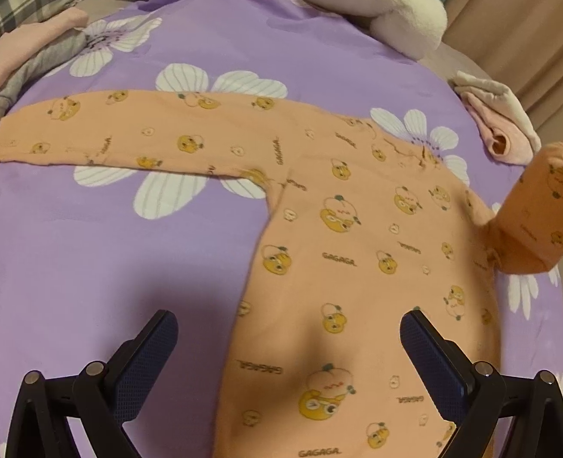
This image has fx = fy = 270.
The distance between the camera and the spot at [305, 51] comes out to 38.7cm.
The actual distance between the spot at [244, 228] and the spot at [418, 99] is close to 44.4cm.
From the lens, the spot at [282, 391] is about 16.3cm away.
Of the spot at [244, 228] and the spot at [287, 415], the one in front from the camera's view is the spot at [287, 415].
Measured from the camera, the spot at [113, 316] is 15.3cm away.
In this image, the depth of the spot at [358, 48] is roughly 40.1cm.
